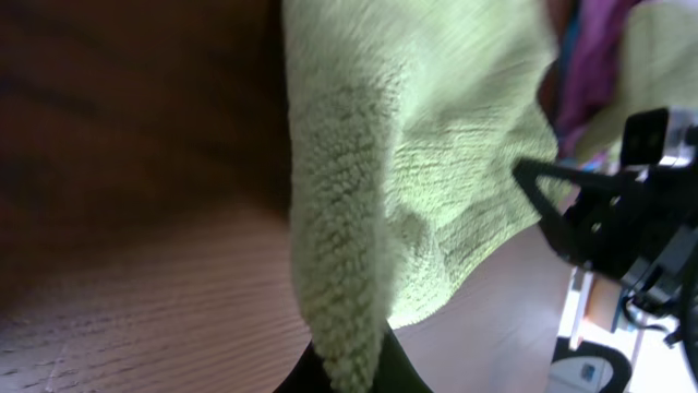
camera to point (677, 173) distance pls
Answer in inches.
Roughly 9.0 inches.
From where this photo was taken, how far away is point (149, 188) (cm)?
I'd say 9.7 centimeters.
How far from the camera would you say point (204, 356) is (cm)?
The depth is 12.0 centimeters.
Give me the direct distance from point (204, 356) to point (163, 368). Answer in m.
The distance is about 0.014 meters.
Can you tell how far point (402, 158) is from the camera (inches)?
Somewhere near 6.5 inches.
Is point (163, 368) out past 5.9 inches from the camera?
No
